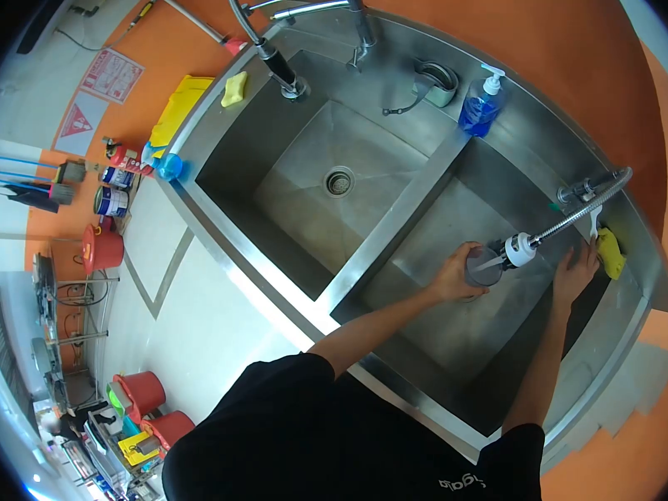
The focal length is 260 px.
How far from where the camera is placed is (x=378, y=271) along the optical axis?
30.05 inches

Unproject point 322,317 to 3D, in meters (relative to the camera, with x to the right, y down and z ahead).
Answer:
(-0.024, 0.140, 0.524)

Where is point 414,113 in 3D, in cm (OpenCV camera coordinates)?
(21.7, -37.9, 60.7)

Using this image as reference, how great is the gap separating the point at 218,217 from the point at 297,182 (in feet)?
1.171

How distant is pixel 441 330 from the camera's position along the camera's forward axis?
0.779m

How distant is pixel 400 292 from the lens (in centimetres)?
77.8

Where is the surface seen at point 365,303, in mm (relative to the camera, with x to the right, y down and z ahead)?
(90, 153, 729)

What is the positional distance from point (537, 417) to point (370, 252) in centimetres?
45.2

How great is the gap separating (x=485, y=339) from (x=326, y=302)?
585 mm

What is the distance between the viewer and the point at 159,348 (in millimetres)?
1784

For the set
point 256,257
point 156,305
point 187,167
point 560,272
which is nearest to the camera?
point 560,272

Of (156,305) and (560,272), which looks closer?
(560,272)

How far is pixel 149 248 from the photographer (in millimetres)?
1813

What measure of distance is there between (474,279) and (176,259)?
6.425 feet

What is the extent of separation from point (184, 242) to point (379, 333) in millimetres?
1785

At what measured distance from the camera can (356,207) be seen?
83.5 cm

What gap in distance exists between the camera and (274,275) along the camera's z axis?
547 mm

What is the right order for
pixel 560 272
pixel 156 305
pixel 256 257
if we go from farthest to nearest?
pixel 156 305 → pixel 256 257 → pixel 560 272

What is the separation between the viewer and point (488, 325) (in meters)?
0.718

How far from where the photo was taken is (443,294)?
417 millimetres

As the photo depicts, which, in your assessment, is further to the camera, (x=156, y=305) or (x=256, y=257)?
(x=156, y=305)

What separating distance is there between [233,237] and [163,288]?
1.678 meters

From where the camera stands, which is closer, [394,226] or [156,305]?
[394,226]
